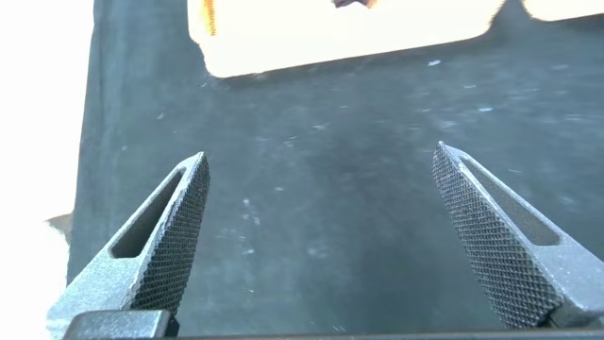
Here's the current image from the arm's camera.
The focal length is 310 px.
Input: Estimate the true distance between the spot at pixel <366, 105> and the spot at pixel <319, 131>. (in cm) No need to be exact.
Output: 7
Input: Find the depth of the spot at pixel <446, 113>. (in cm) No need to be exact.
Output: 39
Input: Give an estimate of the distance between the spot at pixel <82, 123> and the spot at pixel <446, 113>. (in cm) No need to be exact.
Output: 49
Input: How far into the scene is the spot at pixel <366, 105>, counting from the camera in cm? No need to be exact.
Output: 40
